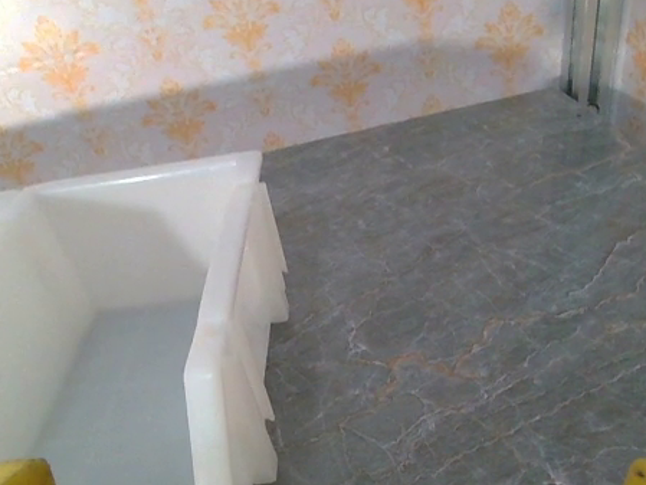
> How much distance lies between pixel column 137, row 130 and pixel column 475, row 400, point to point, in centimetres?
Looks like 36.4 centimetres.
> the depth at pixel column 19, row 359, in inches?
It's 9.5 inches away.
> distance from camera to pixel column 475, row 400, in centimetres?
Around 22.3 centimetres.
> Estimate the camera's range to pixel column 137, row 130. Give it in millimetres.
Close to 473 millimetres.
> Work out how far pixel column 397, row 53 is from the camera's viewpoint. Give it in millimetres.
It's about 476 millimetres away.
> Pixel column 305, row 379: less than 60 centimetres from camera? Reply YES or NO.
YES
